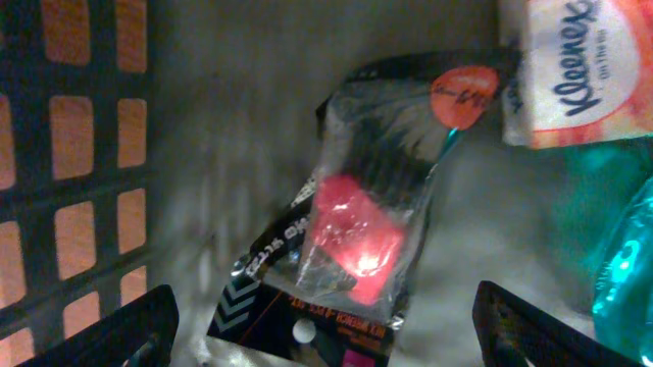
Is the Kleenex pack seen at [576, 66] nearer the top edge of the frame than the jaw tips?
Yes.
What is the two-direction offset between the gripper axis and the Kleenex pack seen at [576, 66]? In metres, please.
0.069m to the right and 0.062m up.
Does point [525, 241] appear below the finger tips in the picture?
No.
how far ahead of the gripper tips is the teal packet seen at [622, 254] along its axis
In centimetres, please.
Approx. 2.3cm.
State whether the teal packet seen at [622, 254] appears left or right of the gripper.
Right.
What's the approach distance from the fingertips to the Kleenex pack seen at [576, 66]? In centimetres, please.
Approx. 2.3cm.
